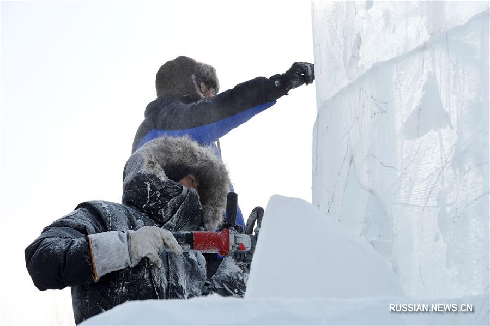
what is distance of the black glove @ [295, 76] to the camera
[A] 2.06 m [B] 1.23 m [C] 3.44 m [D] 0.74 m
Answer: C
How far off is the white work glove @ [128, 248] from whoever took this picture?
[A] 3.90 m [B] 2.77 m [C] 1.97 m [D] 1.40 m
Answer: B
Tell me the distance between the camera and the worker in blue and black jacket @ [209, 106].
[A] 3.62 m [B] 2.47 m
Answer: A
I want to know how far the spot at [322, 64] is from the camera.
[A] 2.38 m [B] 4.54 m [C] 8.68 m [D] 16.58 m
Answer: A
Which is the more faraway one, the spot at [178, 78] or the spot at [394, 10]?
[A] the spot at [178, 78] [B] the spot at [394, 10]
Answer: A
